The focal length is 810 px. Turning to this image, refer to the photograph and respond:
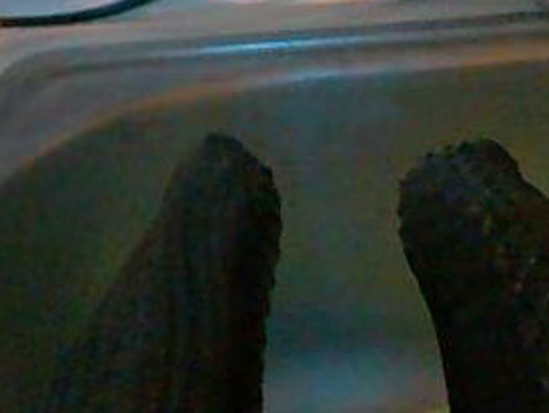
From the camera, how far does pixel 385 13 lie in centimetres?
37.4

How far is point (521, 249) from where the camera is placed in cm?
7.6

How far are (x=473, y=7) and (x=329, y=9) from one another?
0.07 m

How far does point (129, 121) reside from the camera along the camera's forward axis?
0.32 metres

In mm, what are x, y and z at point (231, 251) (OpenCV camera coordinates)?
(-4, 4, 81)

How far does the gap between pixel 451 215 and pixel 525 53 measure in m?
0.26

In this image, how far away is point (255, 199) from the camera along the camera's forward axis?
95 millimetres

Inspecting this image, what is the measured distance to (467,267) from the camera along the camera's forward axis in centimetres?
8.2

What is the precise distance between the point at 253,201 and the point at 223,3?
326 mm

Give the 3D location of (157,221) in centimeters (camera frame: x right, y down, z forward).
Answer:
(-1.3, 0.1, 8.9)

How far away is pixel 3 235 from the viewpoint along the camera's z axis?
0.891 ft

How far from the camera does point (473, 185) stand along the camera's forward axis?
8.9cm

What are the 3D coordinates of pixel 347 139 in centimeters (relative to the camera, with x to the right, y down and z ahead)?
(3.1, -2.9, 33.7)

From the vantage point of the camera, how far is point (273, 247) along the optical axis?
0.318 feet

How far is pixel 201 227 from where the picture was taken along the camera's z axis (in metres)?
0.08
